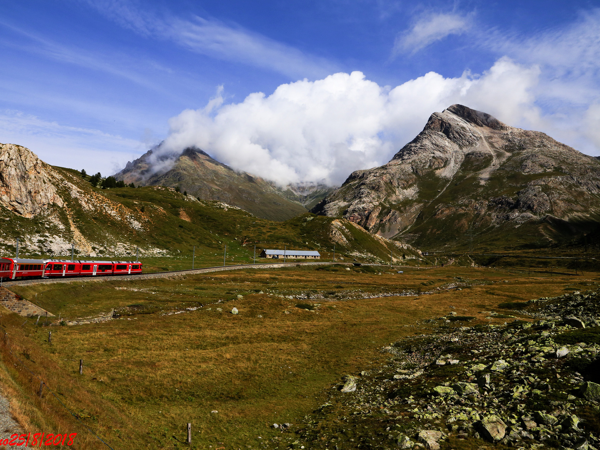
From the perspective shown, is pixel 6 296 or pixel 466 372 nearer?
pixel 466 372

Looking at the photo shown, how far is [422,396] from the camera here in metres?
24.3

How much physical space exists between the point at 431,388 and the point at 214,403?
17624 mm

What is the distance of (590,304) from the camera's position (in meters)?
49.9

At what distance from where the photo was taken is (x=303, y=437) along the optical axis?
21.6 metres

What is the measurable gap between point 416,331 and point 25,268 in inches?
2873

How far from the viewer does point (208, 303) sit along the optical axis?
6740cm

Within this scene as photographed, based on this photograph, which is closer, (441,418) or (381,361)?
(441,418)

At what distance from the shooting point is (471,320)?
53133mm

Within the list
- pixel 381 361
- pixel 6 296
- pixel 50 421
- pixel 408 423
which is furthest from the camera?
pixel 6 296

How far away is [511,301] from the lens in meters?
75.1

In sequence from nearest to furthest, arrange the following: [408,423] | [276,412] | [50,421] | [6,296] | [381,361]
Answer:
[50,421]
[408,423]
[276,412]
[381,361]
[6,296]

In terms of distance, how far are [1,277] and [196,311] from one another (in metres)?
33.4

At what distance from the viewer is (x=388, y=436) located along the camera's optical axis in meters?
19.3

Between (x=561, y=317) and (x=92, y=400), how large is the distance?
60.2m

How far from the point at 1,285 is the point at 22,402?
149ft

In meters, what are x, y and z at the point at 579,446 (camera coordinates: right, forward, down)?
(12.92, 15.43, 10.29)

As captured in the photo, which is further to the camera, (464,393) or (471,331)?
(471,331)

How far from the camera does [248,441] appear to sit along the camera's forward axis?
71.2 feet

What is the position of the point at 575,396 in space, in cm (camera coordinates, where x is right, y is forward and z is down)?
(1588, 1929, 993)

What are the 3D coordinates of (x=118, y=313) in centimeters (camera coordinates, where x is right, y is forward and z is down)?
(-3151, 5496, 1549)

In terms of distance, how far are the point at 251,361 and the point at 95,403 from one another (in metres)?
16.6

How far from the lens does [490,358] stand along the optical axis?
28.5 m
